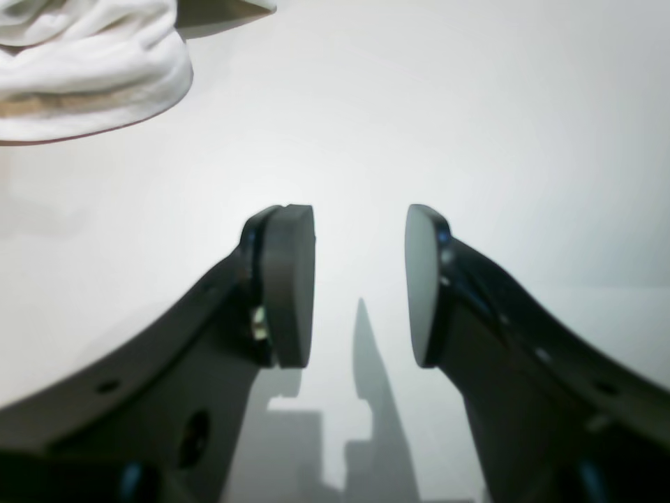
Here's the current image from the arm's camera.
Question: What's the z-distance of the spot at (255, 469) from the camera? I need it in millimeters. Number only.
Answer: 172

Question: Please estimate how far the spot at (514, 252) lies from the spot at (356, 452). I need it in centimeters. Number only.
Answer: 13.7

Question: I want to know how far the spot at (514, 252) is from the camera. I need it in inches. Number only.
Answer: 8.4

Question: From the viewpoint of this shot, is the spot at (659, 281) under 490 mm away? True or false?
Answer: true

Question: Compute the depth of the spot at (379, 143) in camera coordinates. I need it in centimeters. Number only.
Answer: 21.0

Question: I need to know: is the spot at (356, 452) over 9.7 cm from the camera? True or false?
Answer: true

